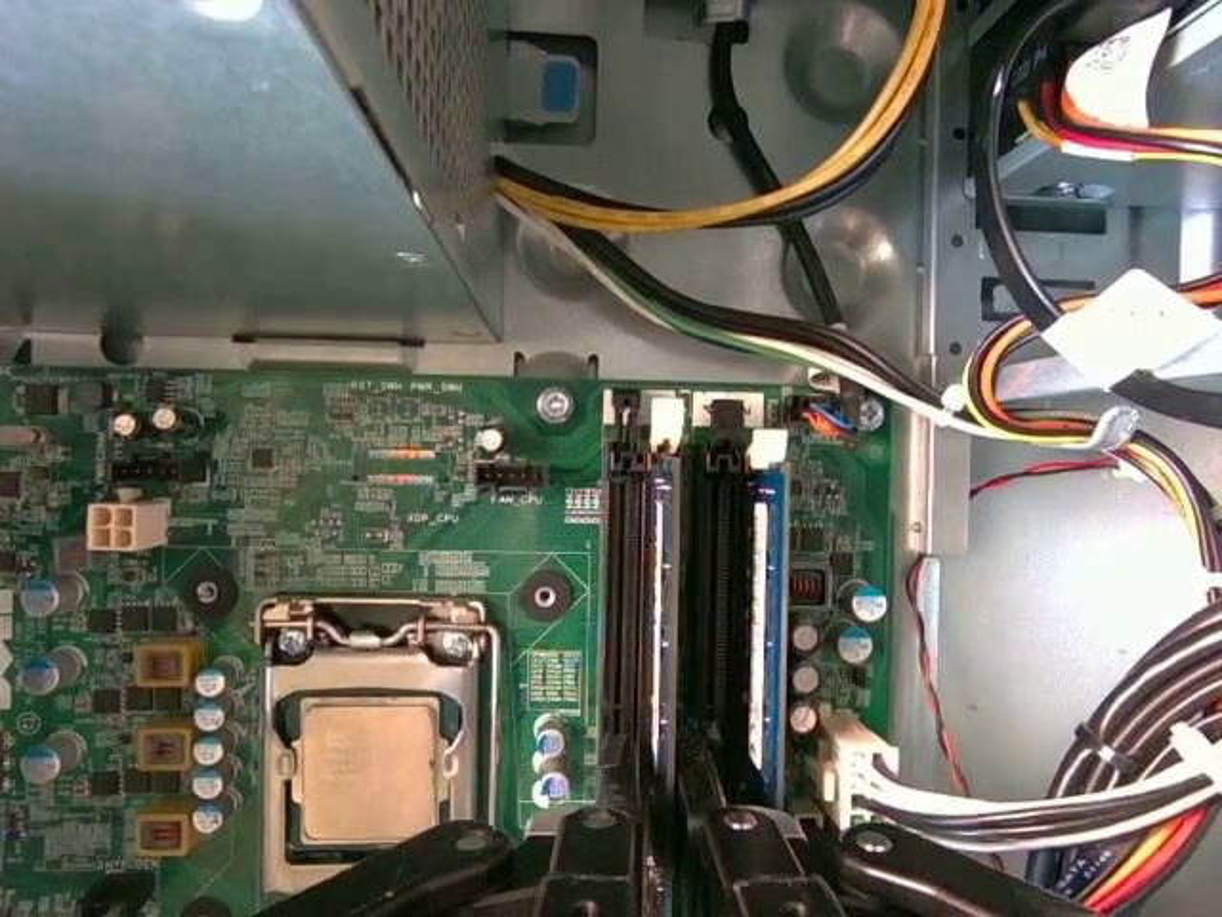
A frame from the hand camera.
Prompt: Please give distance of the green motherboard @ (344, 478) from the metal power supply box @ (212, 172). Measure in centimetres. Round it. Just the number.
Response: 10

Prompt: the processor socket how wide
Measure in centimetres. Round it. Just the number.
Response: 3

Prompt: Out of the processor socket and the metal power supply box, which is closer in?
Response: metal power supply box

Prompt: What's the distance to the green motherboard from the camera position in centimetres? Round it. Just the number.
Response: 17

